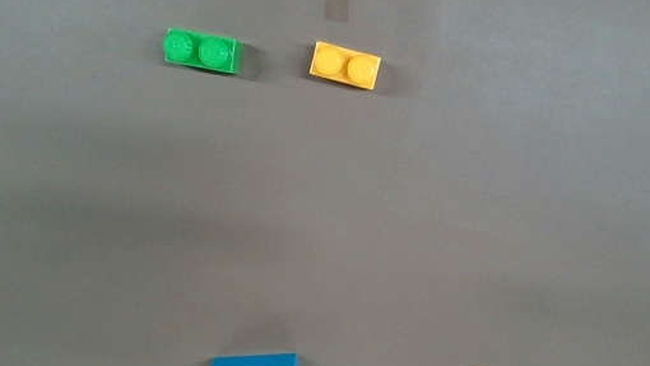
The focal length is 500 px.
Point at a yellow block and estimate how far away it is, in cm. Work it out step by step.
Pixel: (337, 63)
Opposite edges: (314, 57), (376, 74)
Size in the image = √((376 - 314)² + (74 - 57)²) = 64 px
Physical size ≈ 5.9 cm
Distance from the camera = focal length × physical size / size in the image = 500 × 5.9 / 64 = 46.1 cm
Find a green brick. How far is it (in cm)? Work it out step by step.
Pixel: (203, 50)
Opposite edges: (199, 68), (205, 33)
Size in the image = √((205 - 199)² + (68 - 33)²) = 36 px
Physical size ≈ 3.2 cm
Distance from the camera = focal length × physical size / size in the image = 500 × 3.2 / 36 = 44.4 cm
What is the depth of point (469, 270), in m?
0.54
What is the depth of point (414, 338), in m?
0.56
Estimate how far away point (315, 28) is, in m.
0.49
